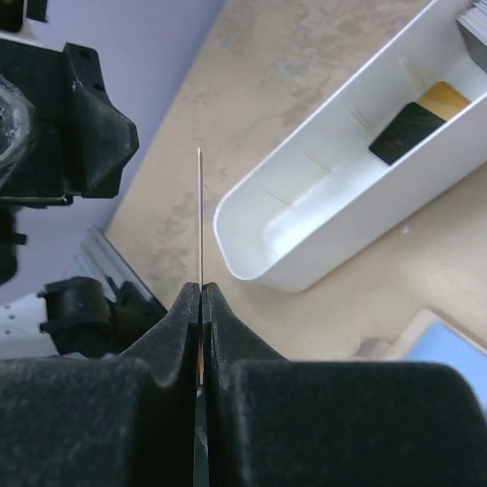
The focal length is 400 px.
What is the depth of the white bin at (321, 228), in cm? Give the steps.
Actual span ≈ 12.3 cm
Edges: (320, 106), (417, 209)
Span in pixels = √((417 - 320)² + (209 - 106)²) = 141 px
Depth = focal length × actual span / span in pixels = 400 × 12.3 / 141 = 34.9 cm
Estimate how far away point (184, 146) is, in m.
0.64
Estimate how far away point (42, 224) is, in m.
0.72
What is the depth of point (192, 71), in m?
0.68
